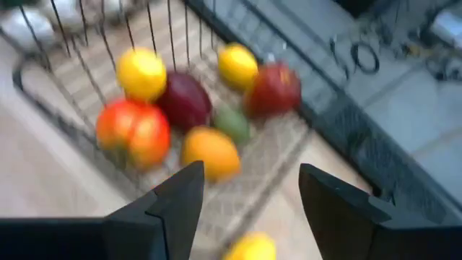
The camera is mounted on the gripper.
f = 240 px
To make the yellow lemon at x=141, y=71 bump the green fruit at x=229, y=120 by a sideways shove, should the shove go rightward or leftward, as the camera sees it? rightward
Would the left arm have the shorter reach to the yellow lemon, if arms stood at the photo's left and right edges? yes
